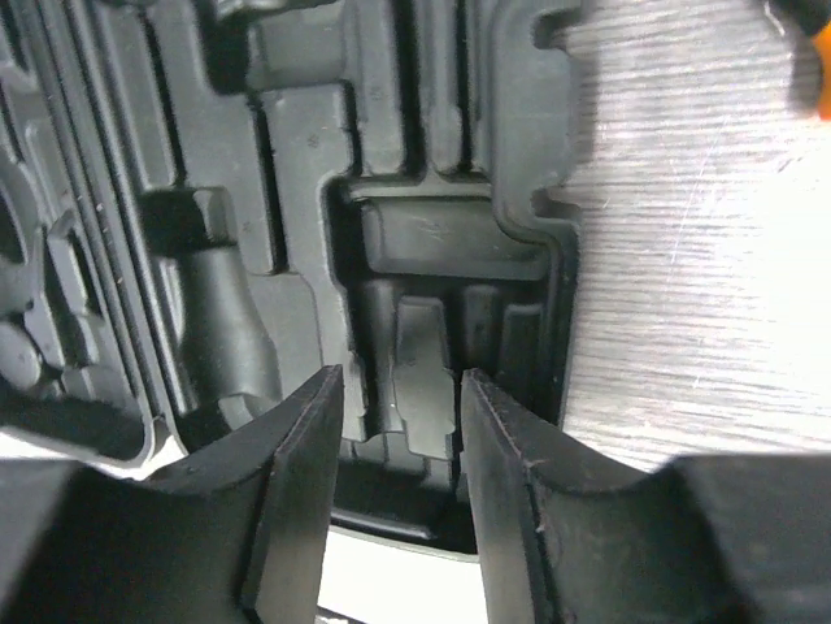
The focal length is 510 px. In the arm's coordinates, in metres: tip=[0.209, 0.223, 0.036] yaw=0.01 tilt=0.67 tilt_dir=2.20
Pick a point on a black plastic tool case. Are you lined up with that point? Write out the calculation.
Black plastic tool case: at (257, 191)
Where the gripper would land if lowered straight down: (404, 375)
Gap right in the picture ≈ -0.042 m
Gap up in the picture ≈ 0.051 m
Picture right, in the arm's axes = (cos(yaw), sin(yaw)) = (cos(0.01), sin(0.01)) = (1.000, 0.010)
Picture up, in the arm's axes = (-sin(yaw), cos(yaw)) = (-0.010, 1.000)
Move = gap right · picture right + gap up · picture up = -0.042 · (1.000, 0.010) + 0.051 · (-0.010, 1.000) = (-0.043, 0.051) m
Goal = tip + move = (0.209, 0.223) + (-0.043, 0.051) = (0.166, 0.274) m
Length of the move = √((-0.043)² + 0.051²) = 0.067 m
Lined up (within 0.02 m)? 0.067 ≥ 0.02, so no
